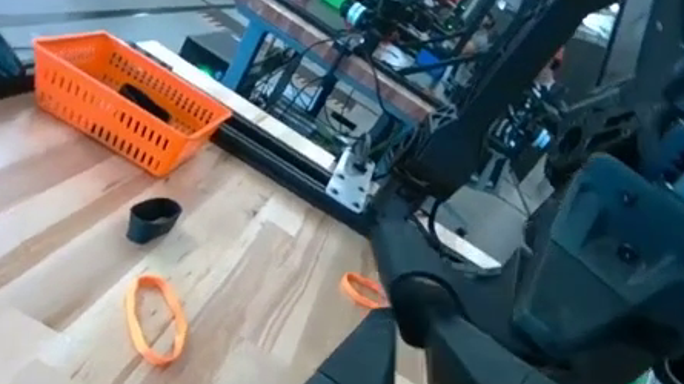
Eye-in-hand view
alignment offset from the tool axis to the orange basket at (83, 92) = Left 26cm / up 3cm.
TCP to the orange basket along tool axis = 35cm.
